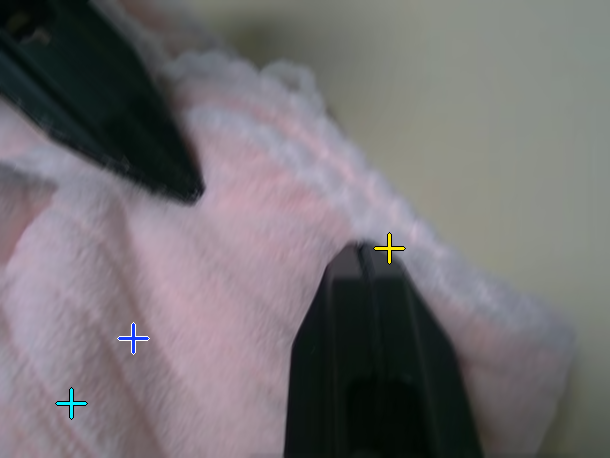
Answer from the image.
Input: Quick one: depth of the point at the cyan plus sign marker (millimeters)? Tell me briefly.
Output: Around 118 millimetres.
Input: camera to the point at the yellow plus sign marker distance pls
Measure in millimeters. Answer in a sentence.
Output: It's about 133 millimetres away.
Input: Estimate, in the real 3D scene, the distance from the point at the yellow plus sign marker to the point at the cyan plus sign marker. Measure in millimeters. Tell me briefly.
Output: About 95 millimetres, straight-line.
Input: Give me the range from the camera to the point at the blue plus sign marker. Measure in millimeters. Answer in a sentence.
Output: It's about 131 millimetres away.
